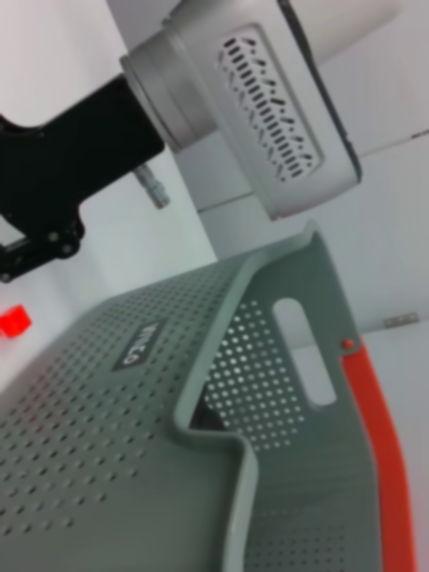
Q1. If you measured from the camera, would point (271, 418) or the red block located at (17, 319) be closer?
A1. The red block located at (17, 319), by the look of it.

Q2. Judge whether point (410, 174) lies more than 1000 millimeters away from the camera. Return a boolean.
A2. False

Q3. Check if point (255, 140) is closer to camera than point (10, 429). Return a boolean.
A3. True

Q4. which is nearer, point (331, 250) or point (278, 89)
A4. Point (278, 89) is closest.

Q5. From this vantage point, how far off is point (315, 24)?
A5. The depth is 255 millimeters.

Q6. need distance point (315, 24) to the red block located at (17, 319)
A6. About 254 millimeters.

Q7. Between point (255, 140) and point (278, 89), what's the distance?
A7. Roughly 23 millimeters in a straight line.

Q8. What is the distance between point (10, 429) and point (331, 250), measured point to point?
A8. That's roughly 572 millimeters.

